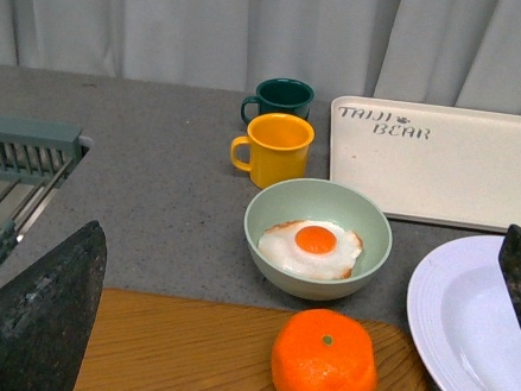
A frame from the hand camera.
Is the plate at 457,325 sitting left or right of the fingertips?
right
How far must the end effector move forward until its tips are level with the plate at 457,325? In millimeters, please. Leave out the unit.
197
